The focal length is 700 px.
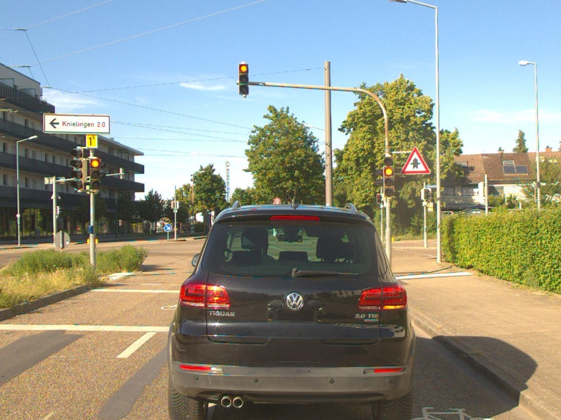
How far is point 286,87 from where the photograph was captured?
19705 millimetres

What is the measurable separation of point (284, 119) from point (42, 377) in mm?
61651

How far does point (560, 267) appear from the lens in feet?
42.9

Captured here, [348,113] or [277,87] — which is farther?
[348,113]

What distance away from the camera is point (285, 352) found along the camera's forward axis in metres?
4.73

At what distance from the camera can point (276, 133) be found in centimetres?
6934

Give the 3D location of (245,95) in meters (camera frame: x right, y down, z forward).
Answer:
(-0.96, -3.01, 19.36)

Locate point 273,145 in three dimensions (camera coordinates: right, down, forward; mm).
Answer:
(-639, -5958, 67468)

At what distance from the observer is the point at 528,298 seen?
12.8 m

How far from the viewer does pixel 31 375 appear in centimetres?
706

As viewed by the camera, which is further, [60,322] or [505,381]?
[60,322]

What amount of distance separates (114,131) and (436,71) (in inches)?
428

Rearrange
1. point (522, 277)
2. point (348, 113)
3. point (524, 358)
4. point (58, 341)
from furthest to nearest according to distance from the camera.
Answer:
point (348, 113) > point (522, 277) > point (58, 341) > point (524, 358)

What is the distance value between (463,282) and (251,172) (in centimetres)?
5440

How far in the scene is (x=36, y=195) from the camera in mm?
75593

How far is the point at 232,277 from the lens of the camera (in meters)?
4.78

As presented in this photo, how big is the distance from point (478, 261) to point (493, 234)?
1.97 metres

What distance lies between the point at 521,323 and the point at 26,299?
792 centimetres

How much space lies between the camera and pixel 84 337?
30.7 feet

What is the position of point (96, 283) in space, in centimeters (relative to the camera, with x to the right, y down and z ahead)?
(-431, 164, 1648)

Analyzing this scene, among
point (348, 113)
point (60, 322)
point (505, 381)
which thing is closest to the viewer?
point (505, 381)

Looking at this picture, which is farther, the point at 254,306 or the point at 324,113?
the point at 324,113

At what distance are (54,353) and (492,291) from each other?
30.5 ft
